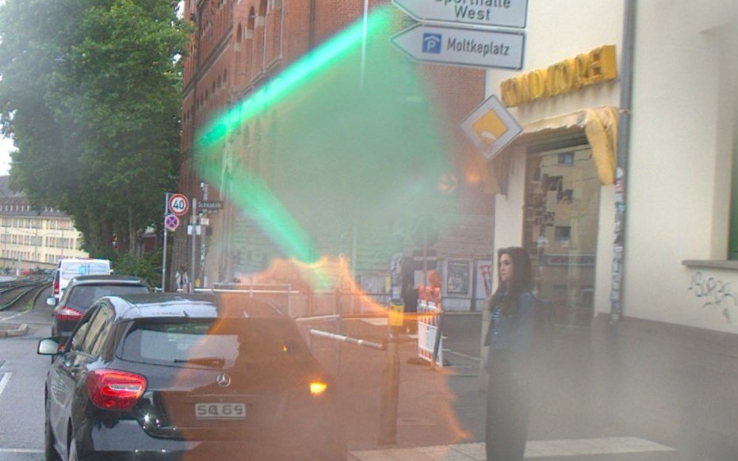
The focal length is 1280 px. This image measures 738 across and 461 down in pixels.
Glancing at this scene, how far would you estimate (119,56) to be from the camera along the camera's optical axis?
6002 centimetres

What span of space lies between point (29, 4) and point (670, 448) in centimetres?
5531

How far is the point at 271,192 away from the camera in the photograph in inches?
1617

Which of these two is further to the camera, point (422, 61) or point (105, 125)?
point (105, 125)

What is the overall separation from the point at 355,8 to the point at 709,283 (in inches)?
1106

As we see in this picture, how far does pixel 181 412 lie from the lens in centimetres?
737

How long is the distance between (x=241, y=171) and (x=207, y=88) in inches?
1055

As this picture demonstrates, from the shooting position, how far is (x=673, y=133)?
12070mm

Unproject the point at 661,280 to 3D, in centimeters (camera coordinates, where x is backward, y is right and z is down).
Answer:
(-1219, 268, 44)

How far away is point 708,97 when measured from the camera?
11.5 meters

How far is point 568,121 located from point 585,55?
0.67 metres

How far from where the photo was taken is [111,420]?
7.31 m

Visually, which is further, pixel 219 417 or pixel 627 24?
pixel 627 24

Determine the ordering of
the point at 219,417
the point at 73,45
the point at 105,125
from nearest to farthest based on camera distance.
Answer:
the point at 219,417, the point at 105,125, the point at 73,45

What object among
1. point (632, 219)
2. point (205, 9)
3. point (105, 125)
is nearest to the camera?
point (632, 219)

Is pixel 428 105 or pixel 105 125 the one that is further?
pixel 105 125

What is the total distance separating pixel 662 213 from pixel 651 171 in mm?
442

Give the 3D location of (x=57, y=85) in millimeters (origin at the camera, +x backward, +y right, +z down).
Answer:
(-59418, -14666, -6511)

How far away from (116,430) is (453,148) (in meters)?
32.1

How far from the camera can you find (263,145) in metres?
42.1

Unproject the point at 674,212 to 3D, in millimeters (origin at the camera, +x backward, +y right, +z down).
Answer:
(-11962, 2737, -145)

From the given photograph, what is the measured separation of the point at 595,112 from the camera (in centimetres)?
1296

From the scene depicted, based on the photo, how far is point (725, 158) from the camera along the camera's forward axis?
37.6ft
